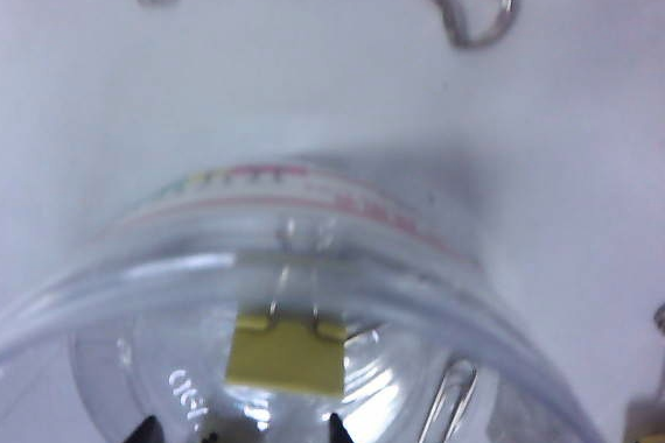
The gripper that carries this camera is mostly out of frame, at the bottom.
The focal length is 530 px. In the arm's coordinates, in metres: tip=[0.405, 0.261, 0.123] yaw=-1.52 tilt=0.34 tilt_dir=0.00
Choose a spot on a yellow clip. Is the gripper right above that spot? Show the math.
Yellow clip: at (293, 356)
Where the gripper would land: (255, 374)
Gap right in the image ≈ 0.007 m
Gap up in the image ≈ 0.003 m
Image right, in the arm's axes = (cos(yaw), sin(yaw)) = (cos(-1.52), sin(-1.52)) = (0.051, -0.999)
Image up, in the arm's axes = (-sin(yaw), cos(yaw)) = (0.999, 0.051)
Move = gap right × image right + gap up × image up = 0.007 × (0.051, -0.999) + 0.003 × (0.999, 0.051) = (0.003, -0.007) m
Goal = tip + move = (0.405, 0.261) + (0.003, -0.007) = (0.408, 0.254) m
Distance to move = √(0.003² + (-0.007)²) = 0.008 m
Lined up (within 0.02 m)? 0.008 < 0.02, so yes
